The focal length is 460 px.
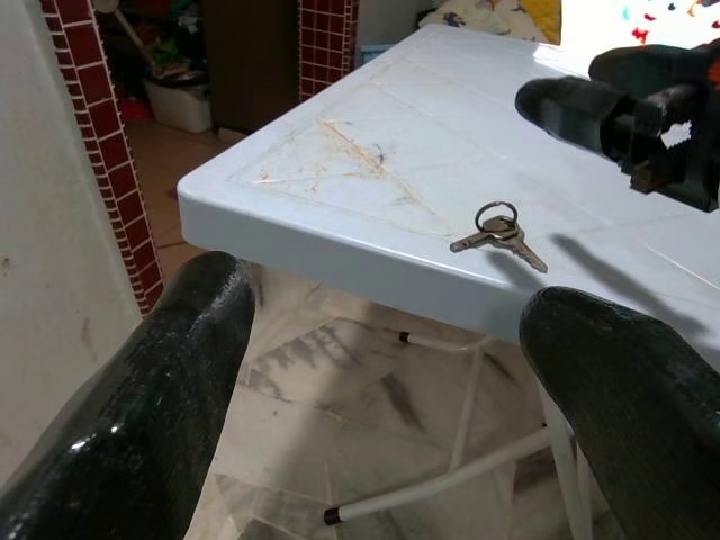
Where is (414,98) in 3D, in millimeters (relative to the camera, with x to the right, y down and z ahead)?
(56, -193, 523)

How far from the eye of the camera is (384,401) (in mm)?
1003

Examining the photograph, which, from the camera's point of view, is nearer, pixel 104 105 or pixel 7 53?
pixel 7 53

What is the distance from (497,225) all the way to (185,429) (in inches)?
10.79

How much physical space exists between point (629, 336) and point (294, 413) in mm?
958

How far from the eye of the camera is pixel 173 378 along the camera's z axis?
6.3cm

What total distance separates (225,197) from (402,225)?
0.404 ft

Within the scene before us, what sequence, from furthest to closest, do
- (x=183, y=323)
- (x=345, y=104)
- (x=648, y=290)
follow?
(x=345, y=104)
(x=648, y=290)
(x=183, y=323)

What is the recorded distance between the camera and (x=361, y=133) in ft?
1.40

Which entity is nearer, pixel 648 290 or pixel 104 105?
pixel 648 290

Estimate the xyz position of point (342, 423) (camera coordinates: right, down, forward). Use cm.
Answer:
(-4.8, 32.8, 95.2)

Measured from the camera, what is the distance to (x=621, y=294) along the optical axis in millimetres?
264

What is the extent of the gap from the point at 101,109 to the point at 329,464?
2.373ft

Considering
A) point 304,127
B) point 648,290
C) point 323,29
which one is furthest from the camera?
point 323,29

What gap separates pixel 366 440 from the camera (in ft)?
3.04

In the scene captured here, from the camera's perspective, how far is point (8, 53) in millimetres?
543

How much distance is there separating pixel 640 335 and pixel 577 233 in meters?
0.27

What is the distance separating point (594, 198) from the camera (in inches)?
14.28

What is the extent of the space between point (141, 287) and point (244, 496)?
0.43 m

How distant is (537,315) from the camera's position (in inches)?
3.91

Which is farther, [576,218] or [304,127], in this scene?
[304,127]

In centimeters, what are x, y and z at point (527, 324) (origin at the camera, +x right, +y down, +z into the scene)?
(3.7, 1.3, 10.3)

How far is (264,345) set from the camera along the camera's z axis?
1095mm
